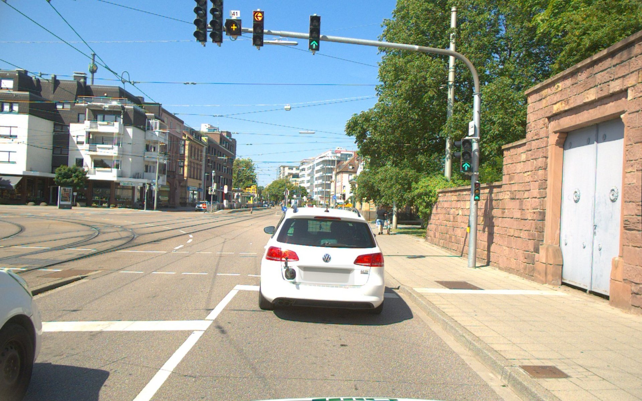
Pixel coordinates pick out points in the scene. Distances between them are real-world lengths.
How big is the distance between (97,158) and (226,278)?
6482 cm

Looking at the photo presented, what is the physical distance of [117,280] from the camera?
10062mm

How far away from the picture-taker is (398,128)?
2514 cm

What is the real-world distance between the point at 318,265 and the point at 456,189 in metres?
12.3

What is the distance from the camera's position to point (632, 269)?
789cm

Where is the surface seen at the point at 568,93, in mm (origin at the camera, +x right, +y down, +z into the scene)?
(4549, -1861, 10134)

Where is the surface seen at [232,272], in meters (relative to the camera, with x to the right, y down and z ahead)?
(-2.02, 1.53, 11.59)

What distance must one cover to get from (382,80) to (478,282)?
56.9 feet

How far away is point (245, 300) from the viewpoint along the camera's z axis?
8417 mm

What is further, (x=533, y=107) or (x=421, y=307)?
(x=533, y=107)

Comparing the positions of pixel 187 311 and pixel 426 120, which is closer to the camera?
pixel 187 311

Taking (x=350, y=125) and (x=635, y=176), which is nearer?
(x=635, y=176)

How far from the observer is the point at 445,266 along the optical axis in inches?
552

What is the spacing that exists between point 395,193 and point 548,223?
27.9 meters

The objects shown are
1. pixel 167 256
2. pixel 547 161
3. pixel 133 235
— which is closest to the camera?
pixel 547 161

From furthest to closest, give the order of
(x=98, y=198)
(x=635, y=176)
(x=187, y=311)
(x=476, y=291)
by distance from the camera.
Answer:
(x=98, y=198) → (x=476, y=291) → (x=635, y=176) → (x=187, y=311)

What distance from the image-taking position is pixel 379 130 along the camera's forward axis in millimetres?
25736

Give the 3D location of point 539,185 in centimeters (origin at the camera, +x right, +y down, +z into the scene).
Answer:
(444, -23, 1127)

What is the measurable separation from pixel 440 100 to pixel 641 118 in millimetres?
16324

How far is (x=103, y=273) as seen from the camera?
36.1 ft

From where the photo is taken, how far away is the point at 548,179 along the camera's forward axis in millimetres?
11018

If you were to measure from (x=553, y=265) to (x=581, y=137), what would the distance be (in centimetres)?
244

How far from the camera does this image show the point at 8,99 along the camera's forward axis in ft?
206
